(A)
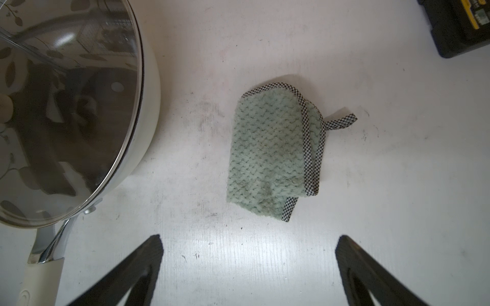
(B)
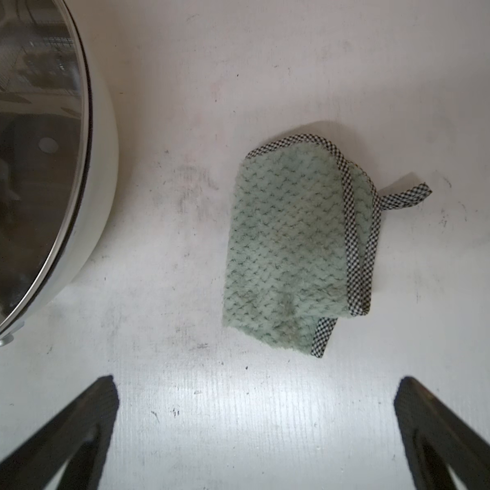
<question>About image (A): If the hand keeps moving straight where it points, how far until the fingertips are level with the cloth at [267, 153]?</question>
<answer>121 mm along the approach axis.</answer>
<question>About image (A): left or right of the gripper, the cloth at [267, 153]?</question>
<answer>Looks like right.</answer>
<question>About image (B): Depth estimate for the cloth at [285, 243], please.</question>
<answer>Roughly 210 mm from the viewpoint.</answer>
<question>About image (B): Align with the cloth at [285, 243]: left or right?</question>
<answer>For the cloth at [285, 243], it's right.</answer>
